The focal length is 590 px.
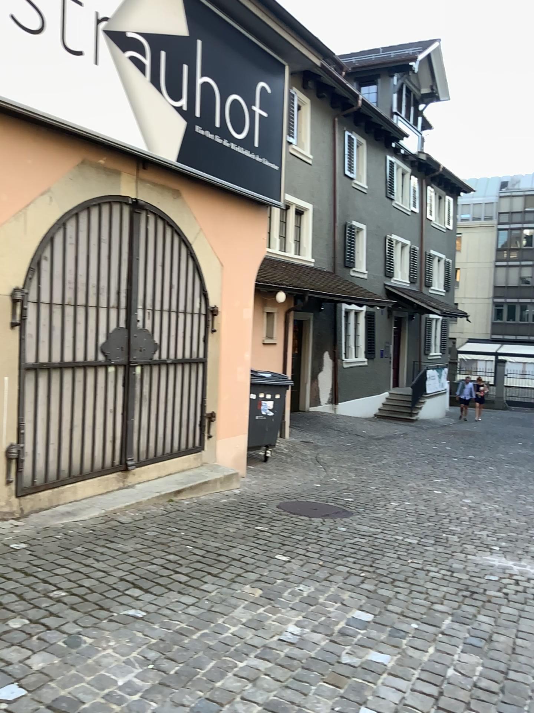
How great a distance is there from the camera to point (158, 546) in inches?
160

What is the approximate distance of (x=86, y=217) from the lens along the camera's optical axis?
498 cm

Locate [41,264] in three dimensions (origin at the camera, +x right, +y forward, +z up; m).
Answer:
(-1.76, 4.64, 0.66)

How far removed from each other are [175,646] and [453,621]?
61.7 inches

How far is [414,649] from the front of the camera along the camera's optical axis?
2908 mm

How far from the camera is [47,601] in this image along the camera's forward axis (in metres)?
3.03

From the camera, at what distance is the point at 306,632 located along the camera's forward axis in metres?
2.97

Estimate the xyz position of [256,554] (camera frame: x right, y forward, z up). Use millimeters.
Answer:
(-70, 4098, -1421)

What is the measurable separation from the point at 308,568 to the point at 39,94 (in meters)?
3.81

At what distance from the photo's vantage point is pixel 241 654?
2688 millimetres

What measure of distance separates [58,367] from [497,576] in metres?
3.64

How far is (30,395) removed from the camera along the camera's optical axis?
464 cm

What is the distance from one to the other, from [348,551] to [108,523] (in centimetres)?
180

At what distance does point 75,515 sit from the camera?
181 inches

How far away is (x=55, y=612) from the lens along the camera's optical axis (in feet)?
9.57

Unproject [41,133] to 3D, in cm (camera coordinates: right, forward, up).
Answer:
(-172, 453, 164)
